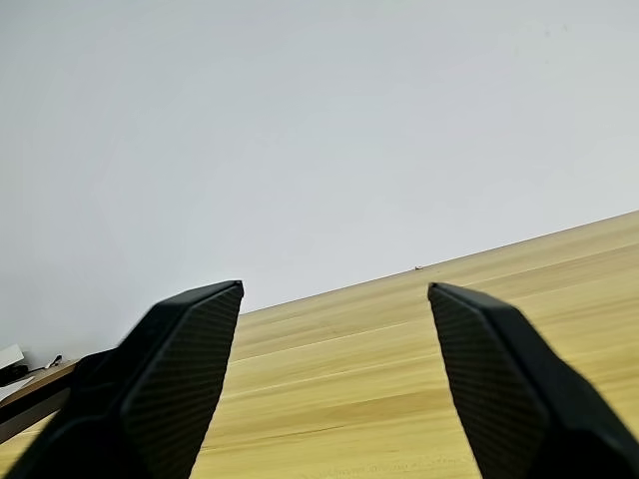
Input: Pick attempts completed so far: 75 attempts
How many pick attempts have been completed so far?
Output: 75 attempts have been completed so far.
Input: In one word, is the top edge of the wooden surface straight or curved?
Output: Straight
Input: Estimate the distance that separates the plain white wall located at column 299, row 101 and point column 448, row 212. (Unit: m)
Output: 0.462
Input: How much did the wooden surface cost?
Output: Can't tell from the photo.
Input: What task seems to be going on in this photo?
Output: No clear task is under way, as the open gripper is just facing a mostly bare surface.
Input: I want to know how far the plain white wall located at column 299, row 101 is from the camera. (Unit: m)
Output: 0.751
